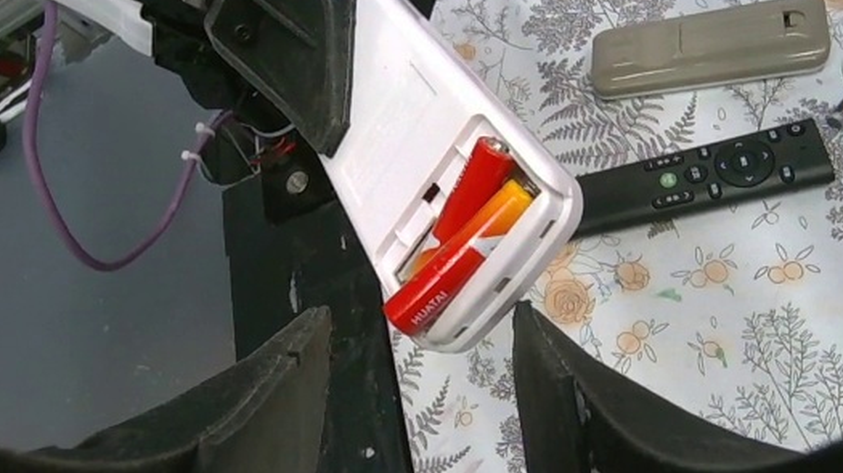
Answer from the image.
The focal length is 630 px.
the black remote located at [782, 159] less than 40 centimetres from the end effector fingertips
A) Yes B) No
Answer: A) Yes
